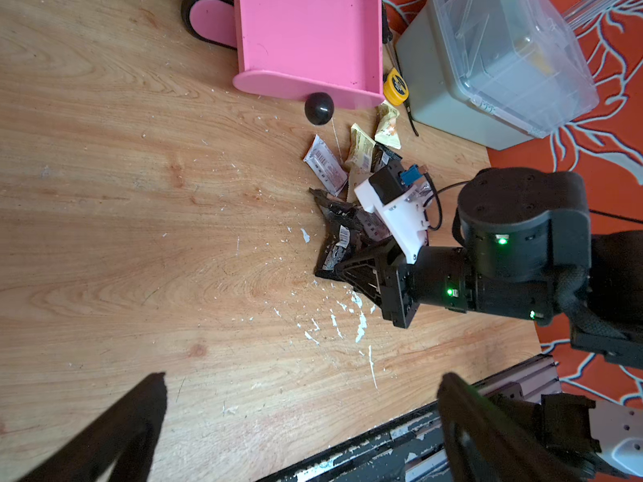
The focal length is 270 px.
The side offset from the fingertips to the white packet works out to 3.6cm right.
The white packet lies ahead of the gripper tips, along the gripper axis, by 31.6cm.
